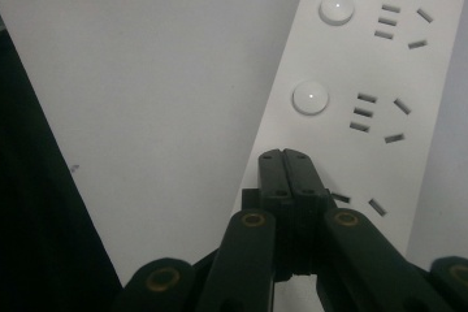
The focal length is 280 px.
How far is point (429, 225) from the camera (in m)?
0.135
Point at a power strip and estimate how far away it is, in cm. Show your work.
Location: (372, 78)
Endpoints: (272, 89), (433, 126)
Size in the image = sqrt((433 - 272)^2 + (126 - 89)^2) = 165 px
Actual size ≈ 6.6 cm
Distance from the camera = focal length * actual size / size in the image = 280 * 6.6 / 165 = 11.2 cm
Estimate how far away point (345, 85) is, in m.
0.117
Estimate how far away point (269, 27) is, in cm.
15.8
